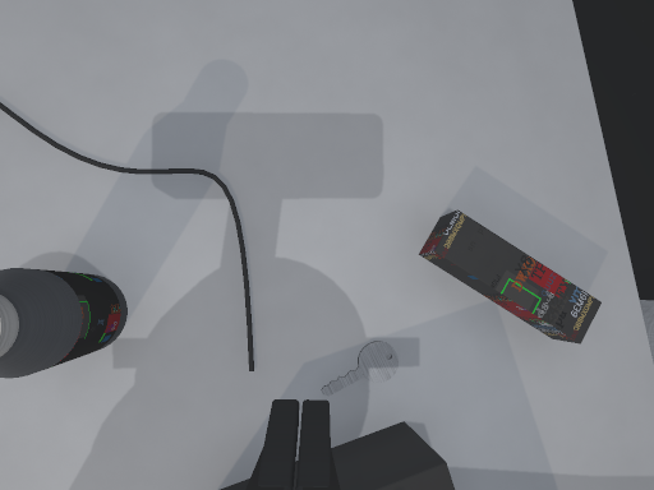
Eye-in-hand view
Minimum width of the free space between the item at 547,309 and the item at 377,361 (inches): 2.6 in
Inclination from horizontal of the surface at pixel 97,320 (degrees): 90°
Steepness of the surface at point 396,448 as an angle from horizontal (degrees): 90°
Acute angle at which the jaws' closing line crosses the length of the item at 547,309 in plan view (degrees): 30°
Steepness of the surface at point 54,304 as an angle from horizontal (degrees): 64°
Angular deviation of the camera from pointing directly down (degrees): 9°
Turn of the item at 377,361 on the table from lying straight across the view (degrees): 17°
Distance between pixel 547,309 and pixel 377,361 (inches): 4.6 in
